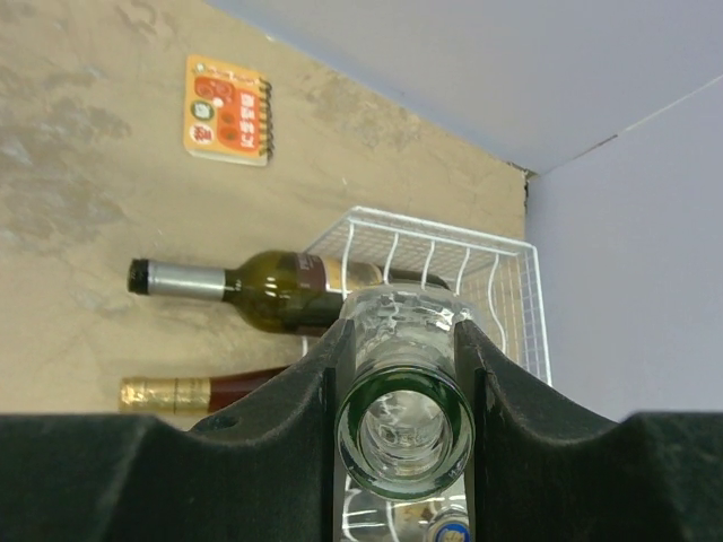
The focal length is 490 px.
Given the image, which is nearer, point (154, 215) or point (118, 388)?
point (118, 388)

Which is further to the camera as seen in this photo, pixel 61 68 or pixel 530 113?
pixel 530 113

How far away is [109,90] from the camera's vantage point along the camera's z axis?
475 millimetres

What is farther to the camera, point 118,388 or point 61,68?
point 61,68

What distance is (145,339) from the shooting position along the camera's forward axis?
0.430 meters

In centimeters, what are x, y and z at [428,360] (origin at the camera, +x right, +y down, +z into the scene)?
(1.7, 2.3, 12.2)

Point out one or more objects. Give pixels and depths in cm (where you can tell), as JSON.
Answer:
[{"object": "green bottle", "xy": [263, 288], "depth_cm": 41.7}, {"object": "gold-capped bottle", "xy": [189, 393], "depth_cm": 39.1}, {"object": "white wire rack", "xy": [436, 265]}]

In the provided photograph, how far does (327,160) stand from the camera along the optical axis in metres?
0.569

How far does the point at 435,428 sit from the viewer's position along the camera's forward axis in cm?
11.9

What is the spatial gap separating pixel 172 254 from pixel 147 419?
44.6cm

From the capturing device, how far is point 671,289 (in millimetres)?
507

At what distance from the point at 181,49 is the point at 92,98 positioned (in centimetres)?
10.8

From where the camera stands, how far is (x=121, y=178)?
45.8 centimetres

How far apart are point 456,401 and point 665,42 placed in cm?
57.3

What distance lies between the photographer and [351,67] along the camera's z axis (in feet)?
2.003

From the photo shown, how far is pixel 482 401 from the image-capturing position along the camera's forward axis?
0.097 m

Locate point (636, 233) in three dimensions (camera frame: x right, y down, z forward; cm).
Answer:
(33.8, -4.7, 57.0)

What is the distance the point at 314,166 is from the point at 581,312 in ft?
1.244
